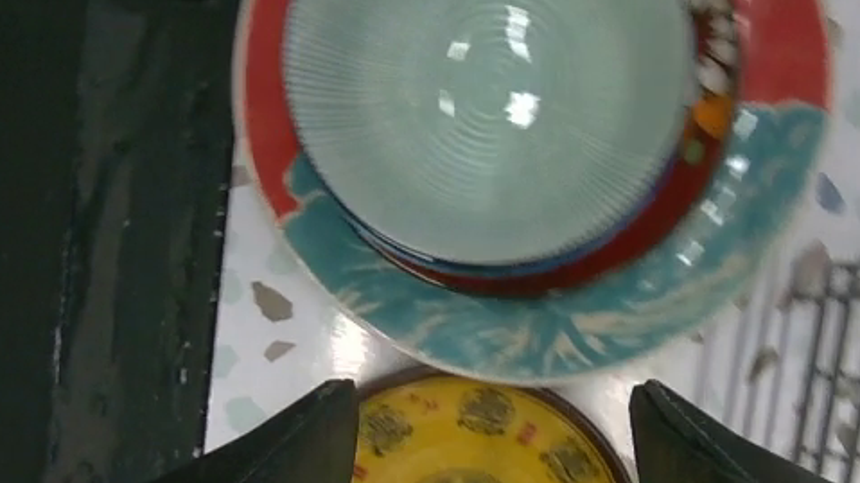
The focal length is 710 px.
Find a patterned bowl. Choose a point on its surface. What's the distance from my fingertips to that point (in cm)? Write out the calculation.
Where the fingertips would meet: pixel (490, 397), depth ≈ 14.9 cm
Patterned bowl: pixel (489, 49), depth ≈ 20.8 cm
Ahead = object depth - fingertip depth = 20.8 - 14.9 = 5.9 cm
Right of the fingertips ≈ -0.1 cm
Down from the fingertips ≈ -9.6 cm
Distance = √(ahead² + right² + down²) = √(5.9² + (-0.1)² + (-9.6)²) = 11.3 cm
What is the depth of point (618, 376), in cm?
28.8
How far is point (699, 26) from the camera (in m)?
0.250
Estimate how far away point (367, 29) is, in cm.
20.3
